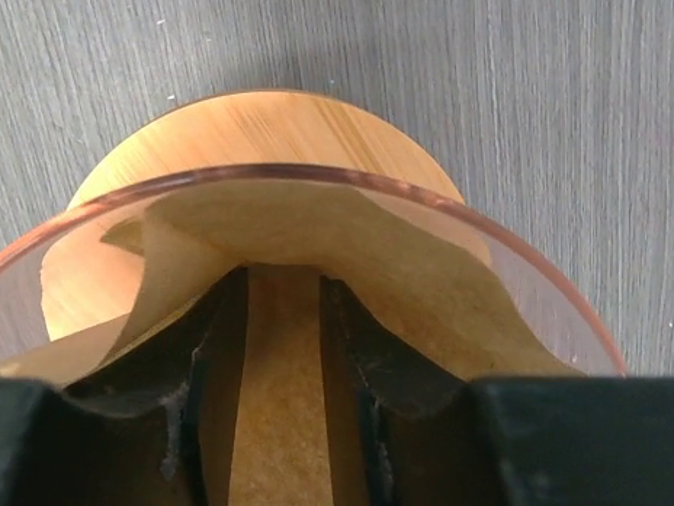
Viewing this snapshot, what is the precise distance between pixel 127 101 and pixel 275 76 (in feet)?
0.237

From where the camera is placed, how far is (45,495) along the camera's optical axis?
0.121ft

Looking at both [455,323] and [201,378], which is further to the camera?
[455,323]

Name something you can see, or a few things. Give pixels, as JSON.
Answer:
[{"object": "coffee filter", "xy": [405, 255]}]

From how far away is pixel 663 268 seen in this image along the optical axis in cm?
33.9

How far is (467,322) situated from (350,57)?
0.597 ft

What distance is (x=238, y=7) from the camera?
10.02 inches

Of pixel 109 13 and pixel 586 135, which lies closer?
pixel 109 13

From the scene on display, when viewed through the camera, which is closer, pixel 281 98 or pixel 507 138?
pixel 281 98

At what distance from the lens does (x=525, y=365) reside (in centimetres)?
12.2

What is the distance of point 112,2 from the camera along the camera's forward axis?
0.245 meters

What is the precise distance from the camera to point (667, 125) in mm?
307

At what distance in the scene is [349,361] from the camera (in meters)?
0.091

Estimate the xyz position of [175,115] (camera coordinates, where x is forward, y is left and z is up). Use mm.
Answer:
(132, 39, 33)

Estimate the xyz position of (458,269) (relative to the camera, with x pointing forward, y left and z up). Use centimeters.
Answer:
(12.0, -2.5, -0.3)

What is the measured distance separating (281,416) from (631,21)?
0.259m

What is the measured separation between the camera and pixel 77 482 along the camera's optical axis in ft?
0.140

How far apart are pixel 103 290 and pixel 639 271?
0.994ft
